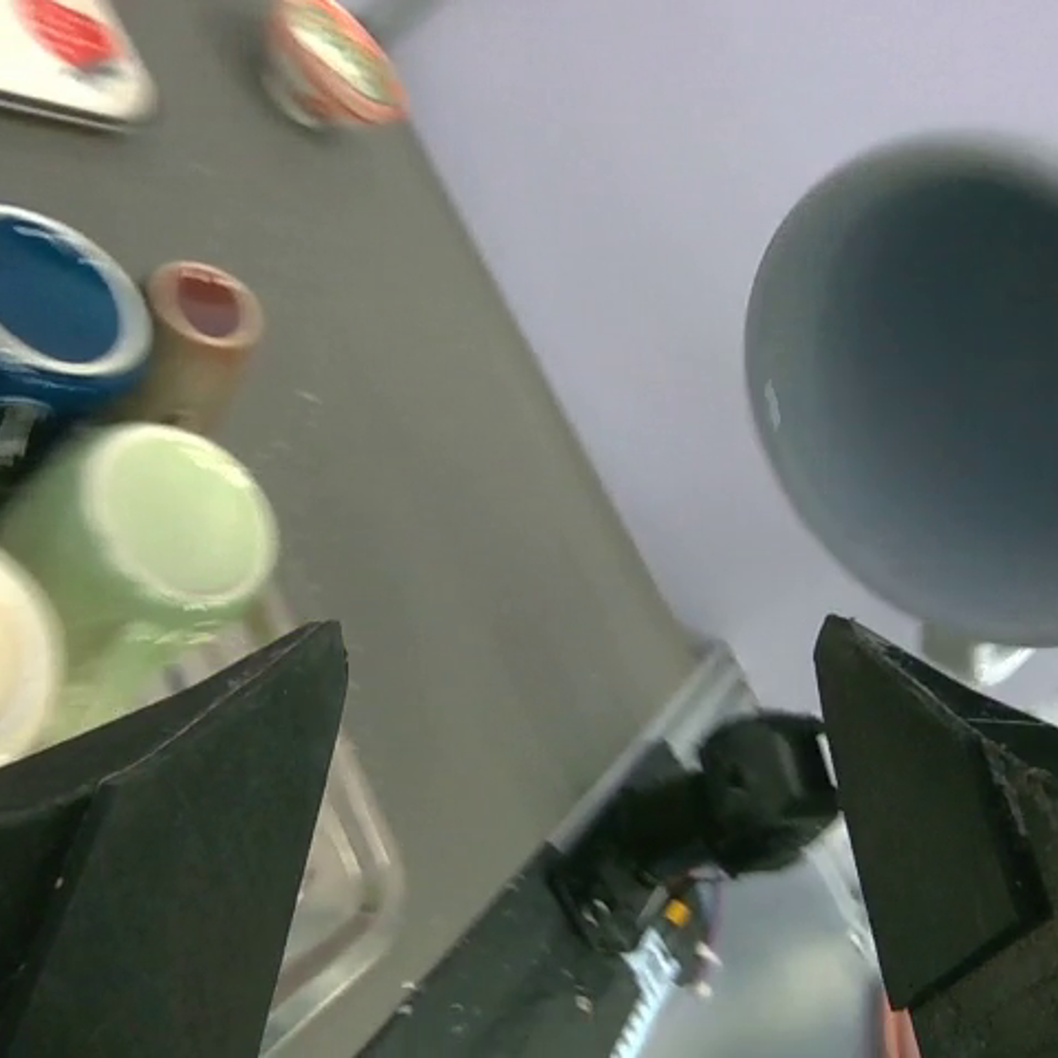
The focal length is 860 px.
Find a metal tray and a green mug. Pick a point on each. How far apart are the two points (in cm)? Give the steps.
Metal tray: at (351, 891), depth ≈ 39.9 cm
Green mug: at (142, 527), depth ≈ 29.0 cm
Difference in the image plane ≈ 17.4 cm
Depth difference = 39.9 - 29.0 = 10.9 cm
Straight-line distance = sqrt(difference in the image plane^2 + depth difference^2) = sqrt(17.4^2 + 10.9^2) = 20.5 cm
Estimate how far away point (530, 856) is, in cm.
51.1
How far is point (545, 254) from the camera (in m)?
0.856
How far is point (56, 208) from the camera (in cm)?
43.5
